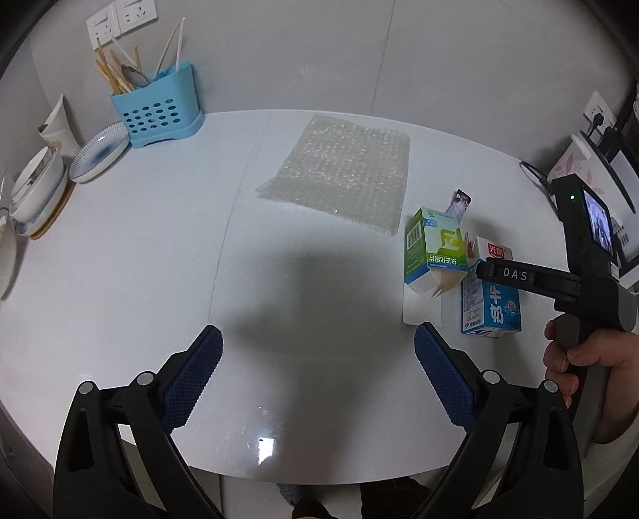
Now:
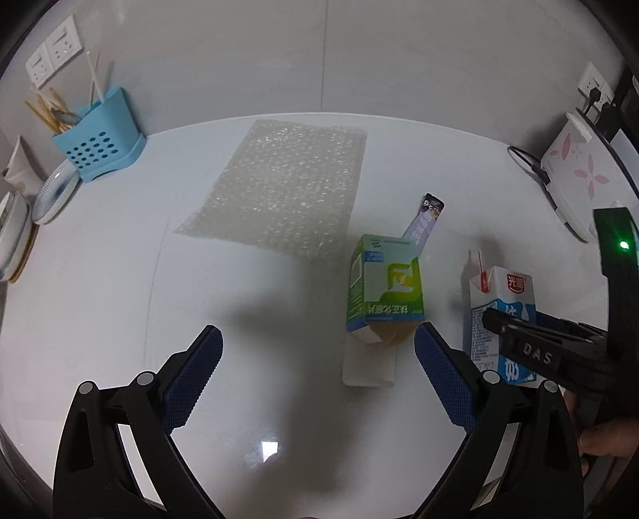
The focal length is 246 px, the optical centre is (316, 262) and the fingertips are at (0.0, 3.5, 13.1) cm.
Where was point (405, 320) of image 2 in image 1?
[455, 269]
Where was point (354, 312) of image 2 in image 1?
[413, 266]
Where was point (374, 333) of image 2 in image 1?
[434, 276]
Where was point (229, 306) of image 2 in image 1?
[303, 258]
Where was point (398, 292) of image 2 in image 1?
[449, 249]
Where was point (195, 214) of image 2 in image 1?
[271, 181]
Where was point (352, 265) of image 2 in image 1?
[408, 233]
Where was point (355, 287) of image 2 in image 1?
[413, 247]
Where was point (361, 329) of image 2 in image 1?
[422, 276]
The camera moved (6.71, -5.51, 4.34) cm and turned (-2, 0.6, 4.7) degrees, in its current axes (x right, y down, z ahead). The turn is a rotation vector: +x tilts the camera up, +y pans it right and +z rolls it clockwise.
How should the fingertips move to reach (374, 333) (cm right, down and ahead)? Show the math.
Match in image 1: (434, 276)
Lens distortion: small
Without the rotation = (434, 276) rotated by (2, -0.6, -4.7) degrees = (431, 258)
Shift in y = 258 - 333 = -75 px
Pixels from centre = 258 - 262 = -4 px
Depth = (focal length · move down - pixels from centre · move ahead) / shift = (246 · (-5.51) - (-4) · 4.34) / (-75) = (-1355.46 - (-17.36)) / (-75) = -1338.1 / (-75) = 17.8 cm
Right of the camera ≈ 4.4 cm
Down from the camera ≈ 5.4 cm
From the fingertips = (right, down, depth) - fingertips = (4.4, 5.4, 17.8) - (0.0, 3.5, 13.1) = (4.4, 1.9, 4.7) cm
Would closing now pinch that exact spot? no
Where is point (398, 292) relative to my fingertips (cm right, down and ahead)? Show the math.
Match in image 1: (449, 249)
Lens distortion: too large to triangulate
Depth ≈ 18.0 cm
Right of the camera ≈ 6.2 cm
Down from the camera ≈ 2.3 cm
From the fingertips = (right, down, depth) - fingertips = (6.2, 2.3, 18.0) - (0.0, 3.5, 13.1) = (6.2, -1.2, 4.9) cm
Would closing now pinch that exact spot? no
